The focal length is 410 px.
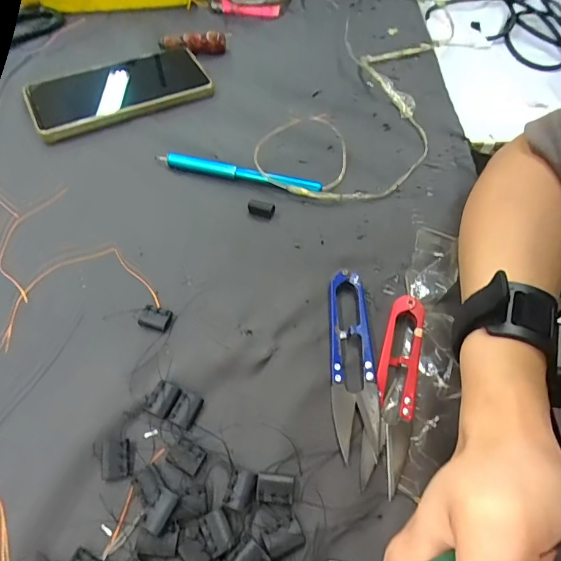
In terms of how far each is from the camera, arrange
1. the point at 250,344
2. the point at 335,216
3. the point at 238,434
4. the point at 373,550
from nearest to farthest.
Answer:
the point at 373,550, the point at 238,434, the point at 250,344, the point at 335,216

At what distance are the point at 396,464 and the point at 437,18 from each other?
520 millimetres

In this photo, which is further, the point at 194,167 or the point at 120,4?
the point at 120,4

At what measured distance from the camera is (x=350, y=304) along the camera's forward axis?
276mm

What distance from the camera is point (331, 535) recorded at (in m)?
0.208

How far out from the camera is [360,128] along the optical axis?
0.362 metres

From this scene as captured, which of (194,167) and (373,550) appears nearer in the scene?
(373,550)

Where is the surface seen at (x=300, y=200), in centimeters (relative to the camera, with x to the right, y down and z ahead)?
(1.6, -6.3, 32.3)

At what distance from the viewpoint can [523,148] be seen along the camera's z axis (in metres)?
0.271

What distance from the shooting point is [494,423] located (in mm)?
171

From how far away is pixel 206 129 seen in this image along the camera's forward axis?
377mm

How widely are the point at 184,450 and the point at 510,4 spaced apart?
0.636 metres

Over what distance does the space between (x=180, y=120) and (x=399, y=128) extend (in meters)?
0.200

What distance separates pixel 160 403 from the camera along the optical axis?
0.783 ft

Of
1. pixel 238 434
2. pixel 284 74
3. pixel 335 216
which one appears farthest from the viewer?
pixel 284 74

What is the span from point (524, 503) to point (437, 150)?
28.8cm

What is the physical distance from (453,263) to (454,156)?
0.115 metres

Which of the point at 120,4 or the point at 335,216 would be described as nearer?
the point at 335,216

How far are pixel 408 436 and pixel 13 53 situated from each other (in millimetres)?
524

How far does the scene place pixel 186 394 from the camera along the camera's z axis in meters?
0.243

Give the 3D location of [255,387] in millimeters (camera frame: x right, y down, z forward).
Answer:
(-16, 66, 250)

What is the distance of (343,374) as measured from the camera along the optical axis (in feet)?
0.814

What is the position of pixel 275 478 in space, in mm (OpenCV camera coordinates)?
(-2, 107, 219)
